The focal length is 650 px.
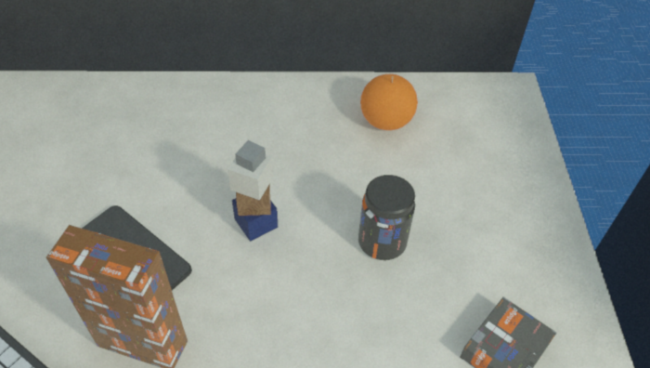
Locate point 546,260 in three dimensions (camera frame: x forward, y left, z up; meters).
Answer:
(0.797, -0.274, -0.095)

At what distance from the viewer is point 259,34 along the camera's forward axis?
1.084 meters

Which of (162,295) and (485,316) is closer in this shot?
(162,295)

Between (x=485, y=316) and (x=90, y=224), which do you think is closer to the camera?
(x=485, y=316)

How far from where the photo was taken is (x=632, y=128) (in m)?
2.124

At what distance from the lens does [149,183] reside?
859 millimetres

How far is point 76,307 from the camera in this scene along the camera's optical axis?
25.19 inches

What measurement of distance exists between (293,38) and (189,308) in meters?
0.531

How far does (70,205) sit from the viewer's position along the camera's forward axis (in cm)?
83.3

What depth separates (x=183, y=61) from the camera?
1.125 meters

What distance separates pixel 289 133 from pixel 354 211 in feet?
0.535

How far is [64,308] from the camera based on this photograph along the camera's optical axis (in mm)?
741

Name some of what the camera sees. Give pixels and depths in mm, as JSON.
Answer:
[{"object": "box", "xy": [507, 346], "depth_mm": 693}, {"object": "block", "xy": [251, 179], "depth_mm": 723}, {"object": "jar", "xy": [386, 216], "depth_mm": 720}]

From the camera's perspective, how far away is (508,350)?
0.690 metres

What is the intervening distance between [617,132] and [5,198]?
188.0 centimetres

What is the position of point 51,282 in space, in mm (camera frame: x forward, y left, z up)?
(762, 321, -116)

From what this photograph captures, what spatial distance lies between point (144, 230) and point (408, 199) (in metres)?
0.329
